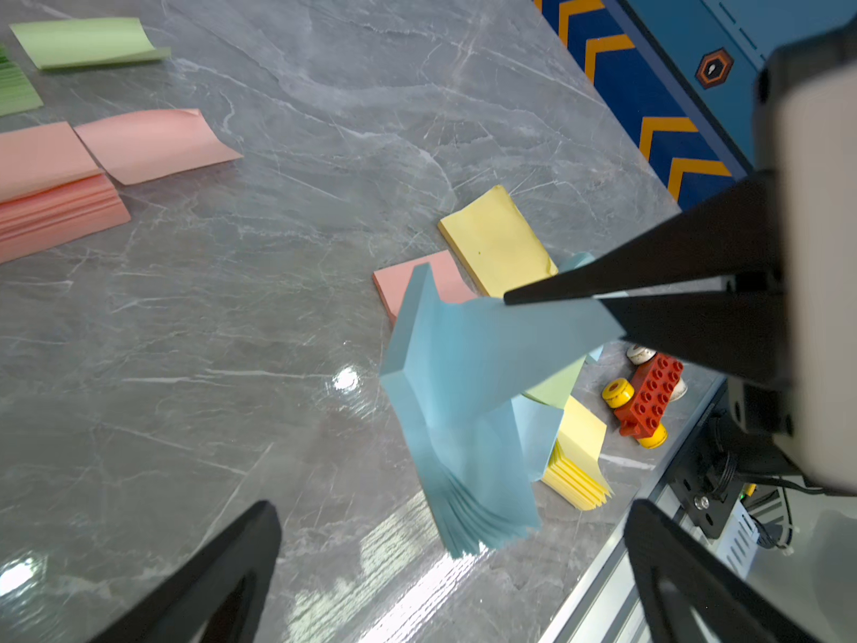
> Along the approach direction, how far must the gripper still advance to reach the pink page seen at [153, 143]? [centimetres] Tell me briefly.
22.8 cm from the fingertips.
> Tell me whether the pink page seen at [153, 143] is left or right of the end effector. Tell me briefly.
Left.
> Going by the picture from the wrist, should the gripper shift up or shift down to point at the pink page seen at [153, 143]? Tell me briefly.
Move up in the image.
